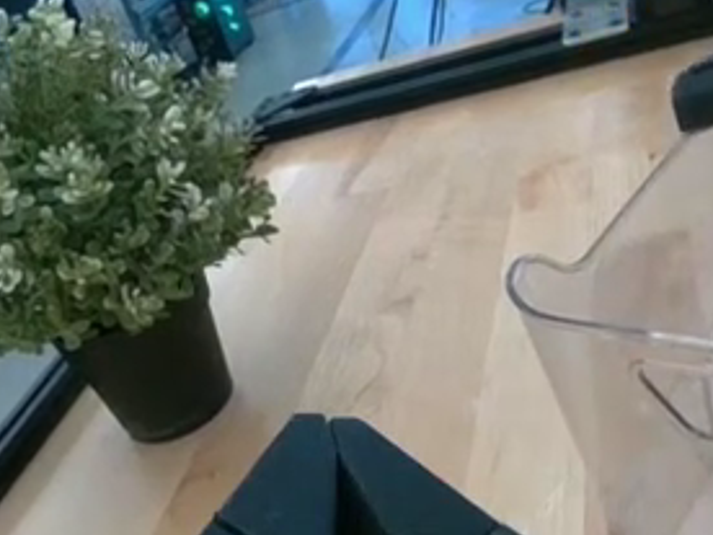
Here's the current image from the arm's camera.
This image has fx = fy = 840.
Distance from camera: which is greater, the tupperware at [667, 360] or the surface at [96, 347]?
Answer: the surface at [96, 347]
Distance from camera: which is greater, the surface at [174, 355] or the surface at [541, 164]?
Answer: the surface at [541, 164]
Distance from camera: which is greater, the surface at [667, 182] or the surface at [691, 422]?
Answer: the surface at [667, 182]
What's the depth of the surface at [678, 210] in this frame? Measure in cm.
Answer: around 34.7 cm
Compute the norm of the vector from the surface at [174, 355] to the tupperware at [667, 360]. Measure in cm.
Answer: around 25.2 cm
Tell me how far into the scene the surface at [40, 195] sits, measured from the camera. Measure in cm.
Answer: around 32.4 cm
